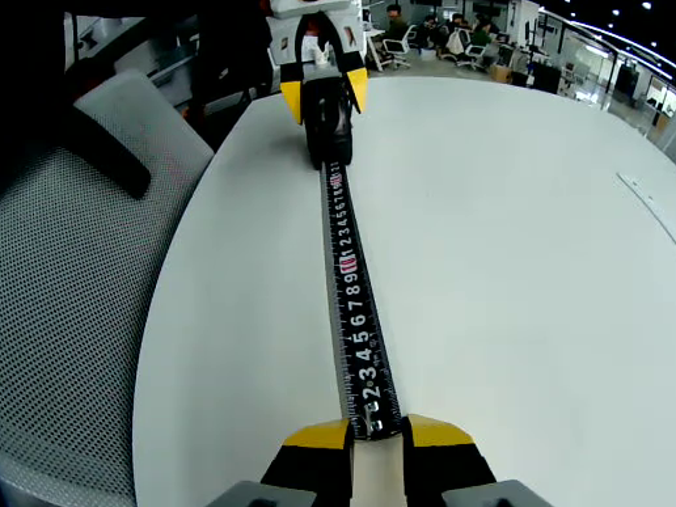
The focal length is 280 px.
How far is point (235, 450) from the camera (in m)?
0.12
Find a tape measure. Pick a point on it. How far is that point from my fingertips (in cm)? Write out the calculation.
Where the fingertips would meet: pixel (379, 416), depth ≈ 12.5 cm
Tape measure: pixel (370, 398), depth ≈ 12.2 cm
Forward = object depth − fingertip depth = 12.2 − 12.5 = -0.3 cm
Right of the fingertips ≈ -0.4 cm
Down from the fingertips ≈ -1.1 cm
Distance = √(forward² + right² + down²) = √((-0.3)² + (-0.4)² + (-1.1)²) = 1.2 cm
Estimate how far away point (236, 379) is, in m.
0.14
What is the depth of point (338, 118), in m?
0.22
